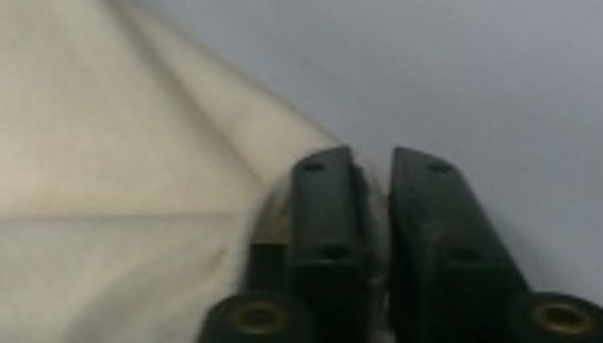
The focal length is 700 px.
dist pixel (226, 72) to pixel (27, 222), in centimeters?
4.1
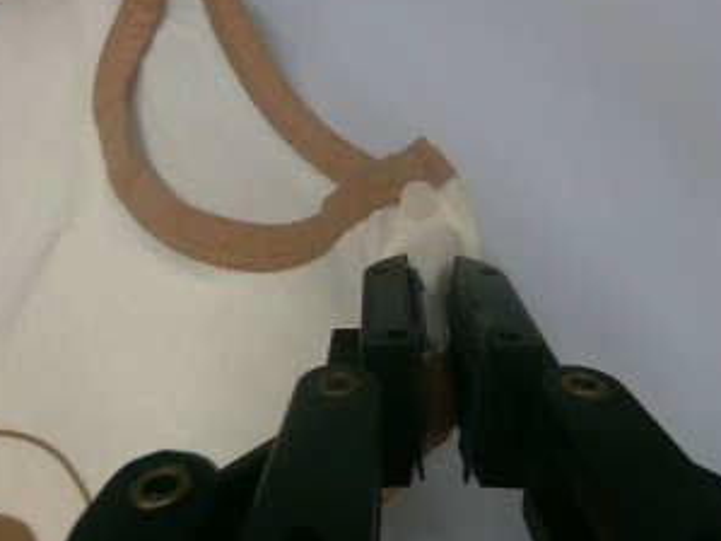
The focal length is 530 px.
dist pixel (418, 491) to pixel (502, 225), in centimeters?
8.2
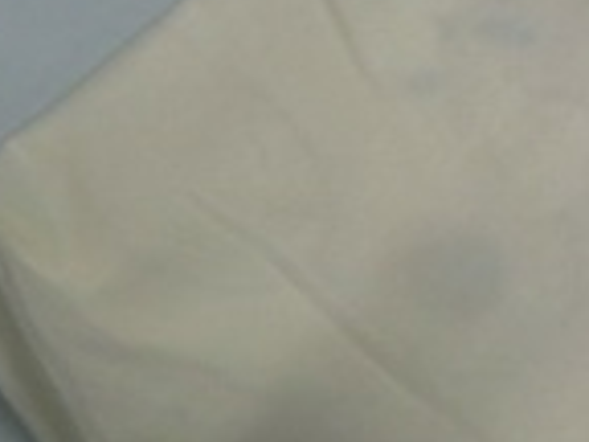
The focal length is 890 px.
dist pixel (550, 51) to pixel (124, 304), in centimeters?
12.7
